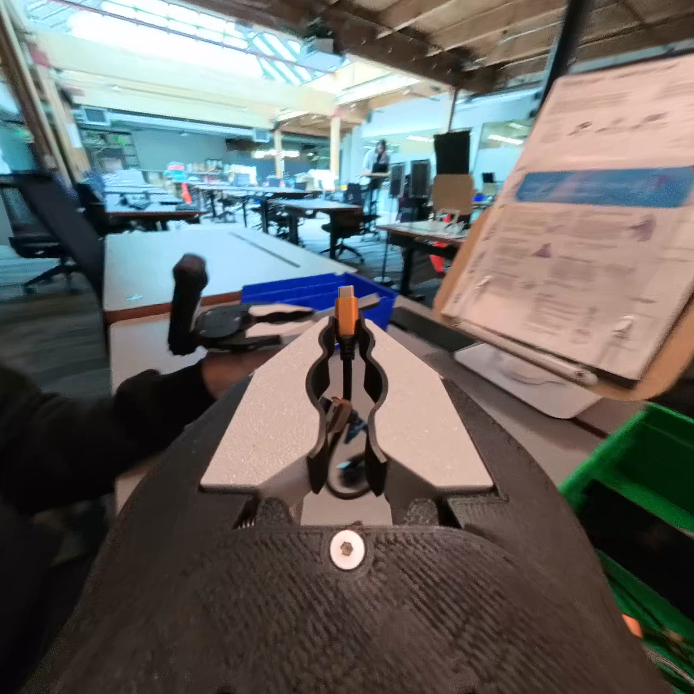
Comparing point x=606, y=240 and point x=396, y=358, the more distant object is point x=606, y=240.
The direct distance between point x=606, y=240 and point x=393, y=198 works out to 119.0 in.
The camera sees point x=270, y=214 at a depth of 190.3 in.
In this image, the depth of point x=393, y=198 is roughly 120.8 in.
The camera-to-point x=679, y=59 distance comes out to 15.8 in.
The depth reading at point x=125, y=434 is 13.6 in.
